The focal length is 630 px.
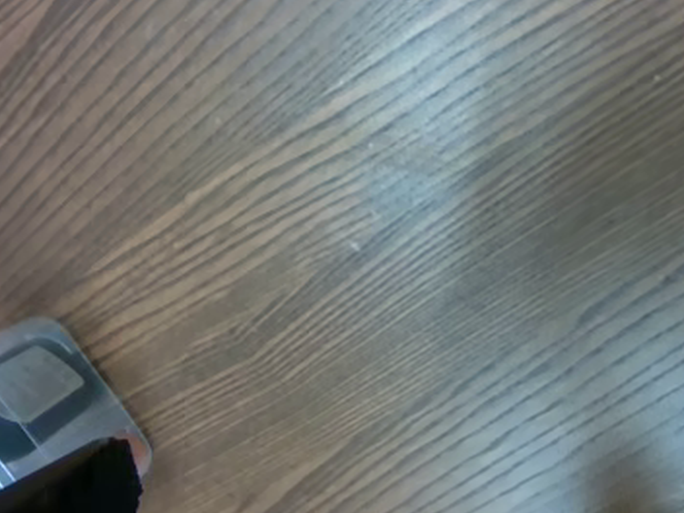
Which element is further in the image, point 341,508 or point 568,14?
point 341,508

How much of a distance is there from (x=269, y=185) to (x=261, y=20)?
82 millimetres

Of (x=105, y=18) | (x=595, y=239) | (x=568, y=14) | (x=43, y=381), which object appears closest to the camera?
(x=568, y=14)

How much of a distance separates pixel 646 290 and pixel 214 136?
0.24 meters

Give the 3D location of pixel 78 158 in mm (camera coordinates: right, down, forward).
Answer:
(-141, -54, 363)

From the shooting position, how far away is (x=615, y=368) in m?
0.32

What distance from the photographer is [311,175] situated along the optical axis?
33.2cm

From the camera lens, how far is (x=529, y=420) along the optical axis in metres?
0.34

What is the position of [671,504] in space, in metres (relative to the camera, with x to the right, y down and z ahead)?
(0.182, 0.138, 0.329)

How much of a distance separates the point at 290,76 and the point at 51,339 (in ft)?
0.67

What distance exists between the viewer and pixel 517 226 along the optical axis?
1.020ft

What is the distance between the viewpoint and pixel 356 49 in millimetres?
308

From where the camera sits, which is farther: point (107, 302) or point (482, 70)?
point (107, 302)

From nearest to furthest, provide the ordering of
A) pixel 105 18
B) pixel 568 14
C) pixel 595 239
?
pixel 568 14, pixel 595 239, pixel 105 18

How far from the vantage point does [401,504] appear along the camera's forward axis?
0.37 meters

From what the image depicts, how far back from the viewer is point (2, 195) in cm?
38.1

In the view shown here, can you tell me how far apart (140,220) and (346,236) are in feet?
0.38

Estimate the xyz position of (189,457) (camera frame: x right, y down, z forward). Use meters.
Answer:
(-0.090, 0.122, 0.399)

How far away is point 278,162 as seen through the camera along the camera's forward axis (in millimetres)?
334

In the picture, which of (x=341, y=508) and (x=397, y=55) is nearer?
(x=397, y=55)

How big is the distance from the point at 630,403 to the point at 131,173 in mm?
295

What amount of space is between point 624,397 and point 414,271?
5.15 inches

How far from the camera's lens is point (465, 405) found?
0.34 metres
